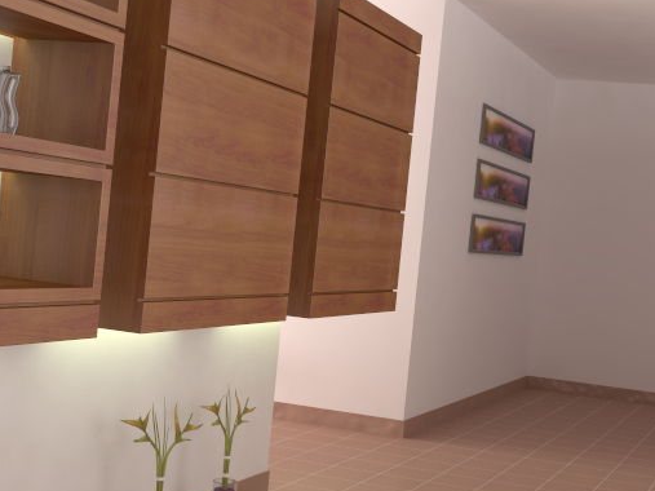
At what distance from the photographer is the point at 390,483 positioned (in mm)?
5185

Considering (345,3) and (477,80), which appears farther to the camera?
(477,80)

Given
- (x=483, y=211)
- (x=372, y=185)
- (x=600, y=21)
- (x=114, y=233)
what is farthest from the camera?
(x=483, y=211)

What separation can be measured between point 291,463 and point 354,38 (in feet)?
7.15

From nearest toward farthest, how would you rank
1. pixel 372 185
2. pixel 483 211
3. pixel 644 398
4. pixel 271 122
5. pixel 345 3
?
1. pixel 271 122
2. pixel 345 3
3. pixel 372 185
4. pixel 483 211
5. pixel 644 398

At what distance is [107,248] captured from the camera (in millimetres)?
3186

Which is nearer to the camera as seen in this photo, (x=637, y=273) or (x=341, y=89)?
(x=341, y=89)

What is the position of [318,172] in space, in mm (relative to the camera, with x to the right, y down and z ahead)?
(-30, -262, 4152)

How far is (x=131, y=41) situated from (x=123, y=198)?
42 centimetres

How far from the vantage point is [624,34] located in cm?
694

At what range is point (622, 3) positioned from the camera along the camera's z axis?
6099 millimetres

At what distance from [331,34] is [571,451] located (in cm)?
326

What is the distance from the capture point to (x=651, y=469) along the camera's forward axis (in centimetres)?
603

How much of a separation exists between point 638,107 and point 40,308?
694 cm

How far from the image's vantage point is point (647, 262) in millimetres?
8766

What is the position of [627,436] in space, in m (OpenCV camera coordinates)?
(1.90, 1.21, 7.10)

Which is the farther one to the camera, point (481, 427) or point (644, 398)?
point (644, 398)

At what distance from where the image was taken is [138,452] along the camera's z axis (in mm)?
3890

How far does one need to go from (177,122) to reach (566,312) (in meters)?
6.31

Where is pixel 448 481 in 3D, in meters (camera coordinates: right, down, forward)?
(0.57, 1.11, 5.34)

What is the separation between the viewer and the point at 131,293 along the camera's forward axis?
3155mm

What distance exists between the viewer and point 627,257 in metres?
8.83

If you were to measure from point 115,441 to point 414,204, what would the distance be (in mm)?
2993
